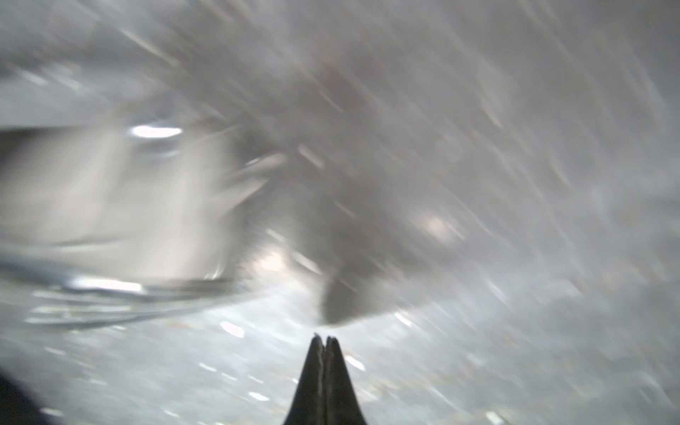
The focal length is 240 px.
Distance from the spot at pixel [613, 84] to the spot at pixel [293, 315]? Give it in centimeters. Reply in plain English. Around 12.3 cm.
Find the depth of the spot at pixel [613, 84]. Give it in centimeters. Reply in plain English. The spot at pixel [613, 84] sits about 6.2 cm away.
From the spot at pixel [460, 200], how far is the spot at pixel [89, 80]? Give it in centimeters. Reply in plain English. About 11.9 cm, straight-line.
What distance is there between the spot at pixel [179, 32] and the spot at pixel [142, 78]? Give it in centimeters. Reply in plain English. ~1.7 cm
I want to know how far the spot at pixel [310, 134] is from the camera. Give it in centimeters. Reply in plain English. The depth is 7.3 cm.
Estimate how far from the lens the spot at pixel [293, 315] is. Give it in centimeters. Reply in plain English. Estimated at 10.3 cm.
